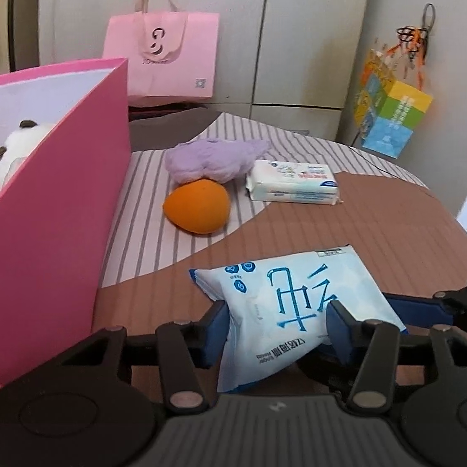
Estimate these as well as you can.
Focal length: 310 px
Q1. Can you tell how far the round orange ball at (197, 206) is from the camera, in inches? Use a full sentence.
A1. The round orange ball at (197, 206) is at a depth of 8in.

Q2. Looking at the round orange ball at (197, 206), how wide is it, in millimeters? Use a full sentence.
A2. From the image, the width of the round orange ball at (197, 206) is estimated at 51mm.

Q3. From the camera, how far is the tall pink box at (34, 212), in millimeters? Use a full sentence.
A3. From where the picture was taken, the tall pink box at (34, 212) is about 91mm away.

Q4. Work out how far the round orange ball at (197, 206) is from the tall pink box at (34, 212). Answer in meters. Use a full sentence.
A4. The segment joining the round orange ball at (197, 206) and the tall pink box at (34, 212) has a length of 0.13m.

